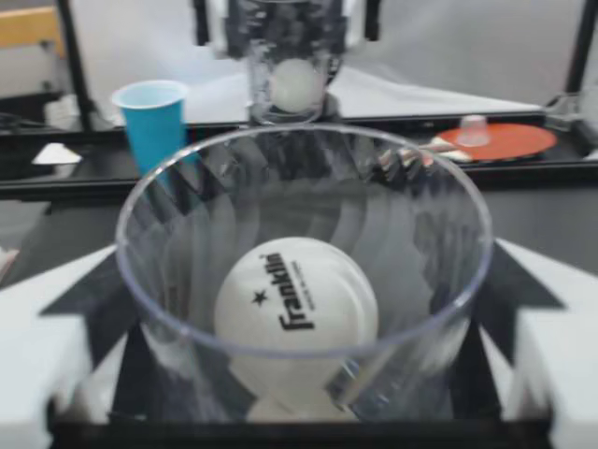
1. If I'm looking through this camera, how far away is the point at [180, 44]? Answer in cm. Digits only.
101.6
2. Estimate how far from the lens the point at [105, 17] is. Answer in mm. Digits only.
941
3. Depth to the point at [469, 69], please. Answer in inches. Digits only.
39.6
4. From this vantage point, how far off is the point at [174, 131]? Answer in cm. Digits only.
77.0
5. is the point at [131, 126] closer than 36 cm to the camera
no
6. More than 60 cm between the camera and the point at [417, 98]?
yes
